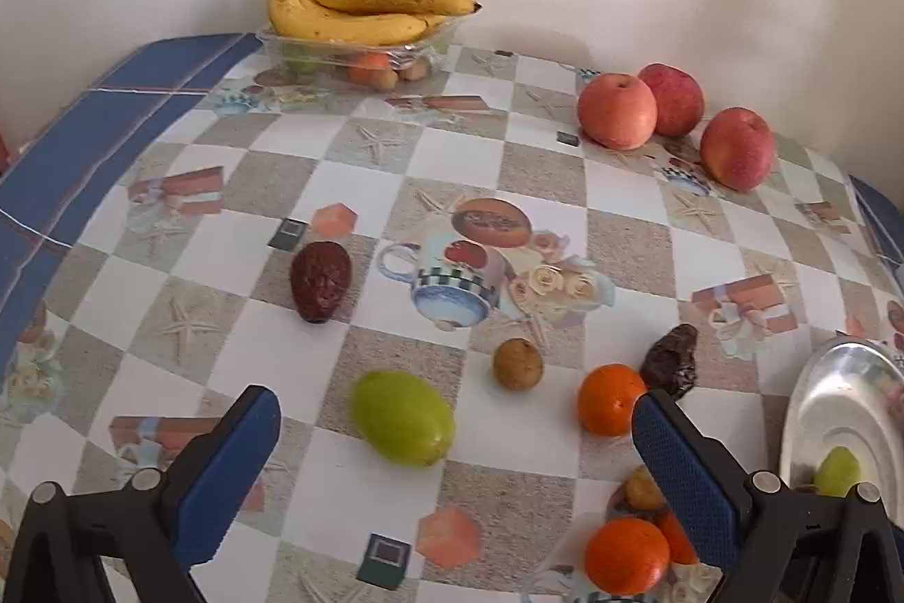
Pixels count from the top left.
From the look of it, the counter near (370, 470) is 184 millimetres from the camera.
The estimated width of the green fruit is 50 millimetres.
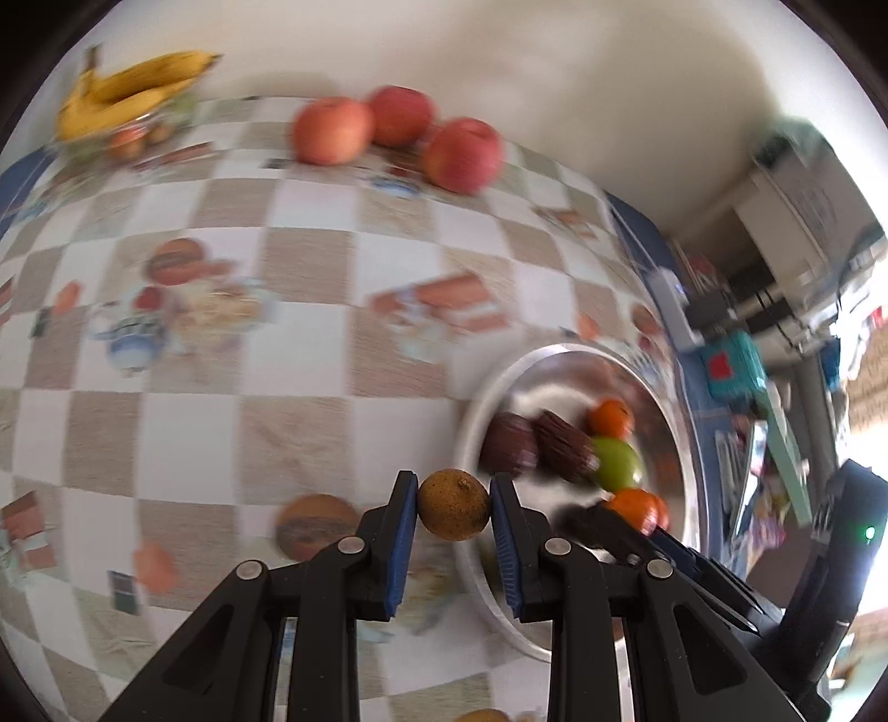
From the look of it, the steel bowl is 201 millimetres from the camera.
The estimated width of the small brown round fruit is 26 millimetres.
